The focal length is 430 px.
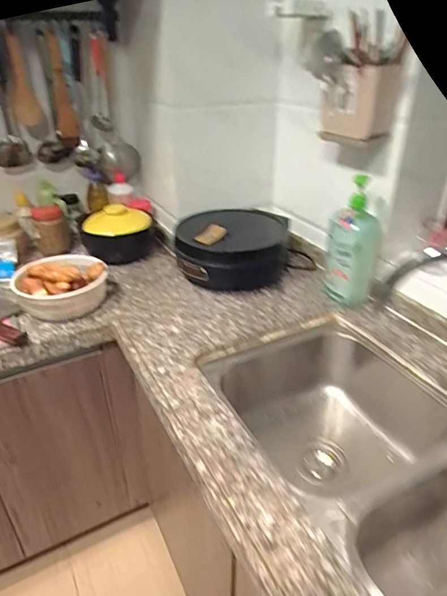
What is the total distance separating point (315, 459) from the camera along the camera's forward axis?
925mm

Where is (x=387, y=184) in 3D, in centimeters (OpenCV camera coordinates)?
(36.2, -25.2, 94.9)

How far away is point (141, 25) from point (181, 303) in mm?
764

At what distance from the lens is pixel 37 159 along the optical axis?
4.314 ft

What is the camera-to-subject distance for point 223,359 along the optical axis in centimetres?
90.7

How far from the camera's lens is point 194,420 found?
0.718m

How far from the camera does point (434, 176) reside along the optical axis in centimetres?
100.4

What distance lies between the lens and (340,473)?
899 mm

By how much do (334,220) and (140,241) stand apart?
613 mm

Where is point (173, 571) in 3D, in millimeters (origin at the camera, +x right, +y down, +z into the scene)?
(-143, 779, 1224)

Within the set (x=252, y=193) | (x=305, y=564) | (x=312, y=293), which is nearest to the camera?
(x=305, y=564)

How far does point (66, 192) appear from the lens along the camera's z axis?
1469 millimetres

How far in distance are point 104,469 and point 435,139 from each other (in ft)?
3.798

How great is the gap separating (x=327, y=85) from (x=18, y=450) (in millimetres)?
1091

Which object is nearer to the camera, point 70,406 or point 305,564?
point 305,564

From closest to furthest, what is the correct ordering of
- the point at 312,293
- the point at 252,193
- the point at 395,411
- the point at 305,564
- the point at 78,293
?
the point at 305,564, the point at 78,293, the point at 312,293, the point at 395,411, the point at 252,193

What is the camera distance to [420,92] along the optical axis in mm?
854

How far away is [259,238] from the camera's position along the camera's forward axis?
1.039 m

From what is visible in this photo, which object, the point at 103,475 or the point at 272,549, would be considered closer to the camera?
the point at 272,549

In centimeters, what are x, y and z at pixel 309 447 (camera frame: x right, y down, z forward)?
(19.0, 33.0, 95.2)

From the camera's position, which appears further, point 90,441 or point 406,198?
point 90,441

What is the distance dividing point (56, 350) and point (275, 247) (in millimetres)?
558

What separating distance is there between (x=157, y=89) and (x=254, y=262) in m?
0.604
